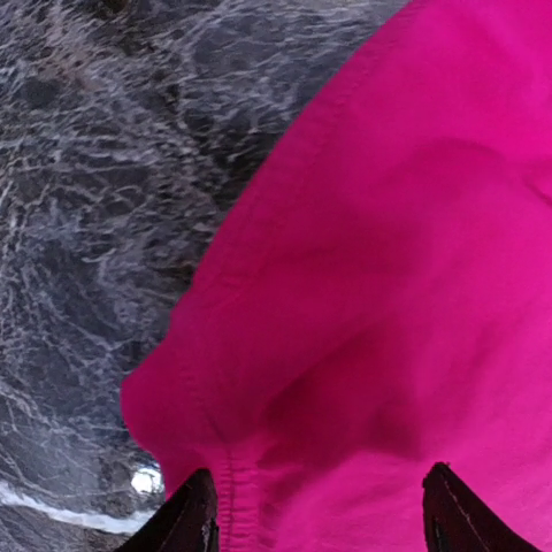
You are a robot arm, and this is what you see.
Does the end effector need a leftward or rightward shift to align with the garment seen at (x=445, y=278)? Pretty sure it's right.
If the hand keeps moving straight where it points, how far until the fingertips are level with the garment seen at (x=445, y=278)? Around 0.027 metres to go.
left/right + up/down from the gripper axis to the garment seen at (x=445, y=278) Move the gripper 0.032 metres to the right and 0.047 metres up.
